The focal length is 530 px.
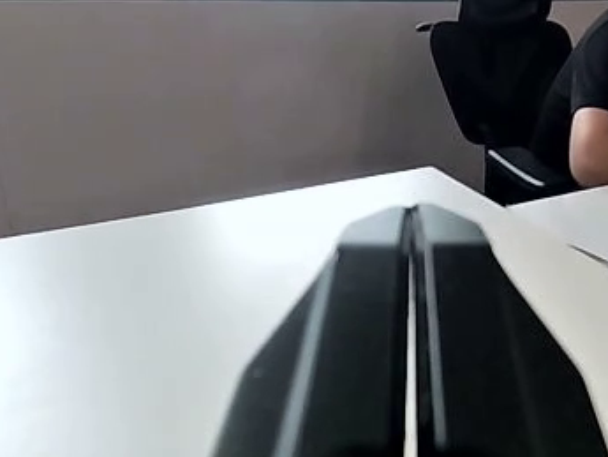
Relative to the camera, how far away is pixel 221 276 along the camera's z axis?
54.2cm

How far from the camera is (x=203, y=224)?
65.4 centimetres

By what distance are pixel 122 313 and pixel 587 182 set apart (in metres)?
0.666

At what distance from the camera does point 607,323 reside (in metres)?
0.425

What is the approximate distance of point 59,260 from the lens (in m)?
0.595

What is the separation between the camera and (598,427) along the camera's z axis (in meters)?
0.056

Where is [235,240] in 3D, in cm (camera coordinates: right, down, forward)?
(-7.4, 1.3, 61.5)

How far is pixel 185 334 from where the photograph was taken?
461 millimetres

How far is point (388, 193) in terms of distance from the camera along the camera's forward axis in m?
0.716

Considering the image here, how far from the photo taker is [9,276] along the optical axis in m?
0.574

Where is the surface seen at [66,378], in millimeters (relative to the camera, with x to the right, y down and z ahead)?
(-167, 107, 426)

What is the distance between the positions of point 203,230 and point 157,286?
0.124 m

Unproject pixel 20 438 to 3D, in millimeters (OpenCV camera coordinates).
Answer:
(-173, 130, 375)

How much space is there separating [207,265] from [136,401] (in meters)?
0.190

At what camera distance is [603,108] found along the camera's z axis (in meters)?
0.782

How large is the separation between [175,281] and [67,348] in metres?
0.111

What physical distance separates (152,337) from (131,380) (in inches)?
1.90

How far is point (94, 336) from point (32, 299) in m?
0.096
